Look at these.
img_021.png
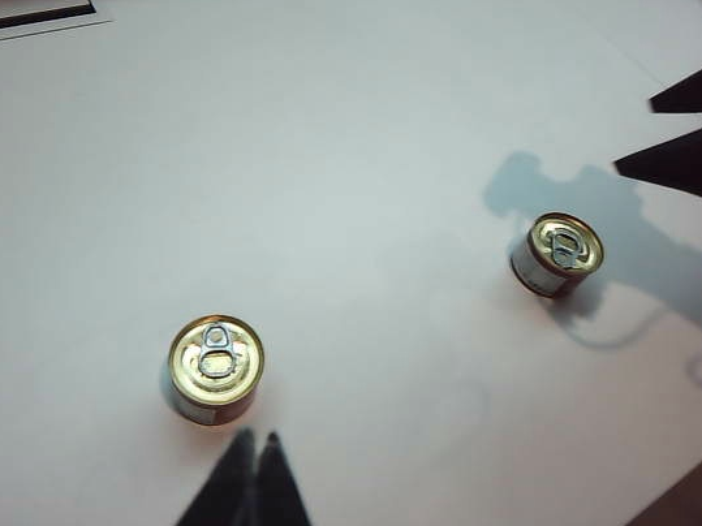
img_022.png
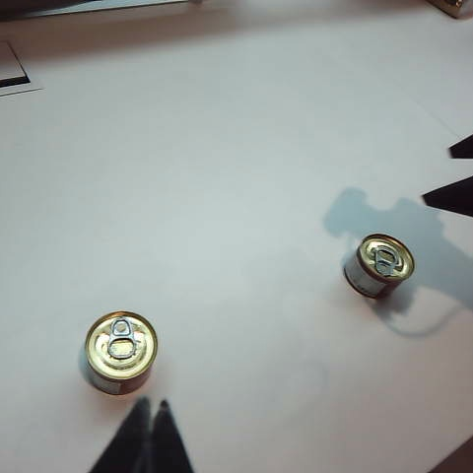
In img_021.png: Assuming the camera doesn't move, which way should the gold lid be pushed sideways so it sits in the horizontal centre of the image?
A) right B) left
A)
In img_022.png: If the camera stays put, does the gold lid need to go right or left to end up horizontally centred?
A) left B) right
B)
